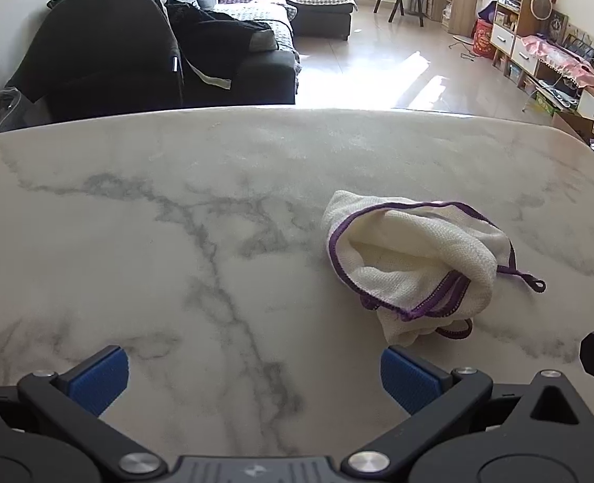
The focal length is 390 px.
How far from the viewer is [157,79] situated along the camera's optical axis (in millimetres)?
873

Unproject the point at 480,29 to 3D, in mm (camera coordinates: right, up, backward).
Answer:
(1800, 2006, -3012)

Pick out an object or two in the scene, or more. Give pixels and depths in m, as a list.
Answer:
- marble table (160,220): 0.285 m
- towel (417,256): 0.196 m

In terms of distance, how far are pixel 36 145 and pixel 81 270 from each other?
22.8 cm

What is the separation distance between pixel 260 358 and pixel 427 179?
0.735ft

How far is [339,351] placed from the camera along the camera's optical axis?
216mm

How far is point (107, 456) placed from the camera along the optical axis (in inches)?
2.18

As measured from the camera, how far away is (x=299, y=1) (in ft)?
8.847

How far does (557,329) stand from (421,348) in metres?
0.114

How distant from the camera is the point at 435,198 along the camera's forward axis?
0.320 meters

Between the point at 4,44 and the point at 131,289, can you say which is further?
the point at 4,44

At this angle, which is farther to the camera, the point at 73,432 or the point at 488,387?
the point at 488,387

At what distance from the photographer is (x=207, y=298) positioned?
0.237m

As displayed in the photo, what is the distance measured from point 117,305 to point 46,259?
0.083 metres

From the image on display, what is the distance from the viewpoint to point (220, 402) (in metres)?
0.190

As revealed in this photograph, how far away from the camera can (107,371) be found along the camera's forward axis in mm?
114

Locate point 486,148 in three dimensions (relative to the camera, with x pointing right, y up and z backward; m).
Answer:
(0.211, 0.102, -0.386)

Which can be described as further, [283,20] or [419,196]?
[283,20]
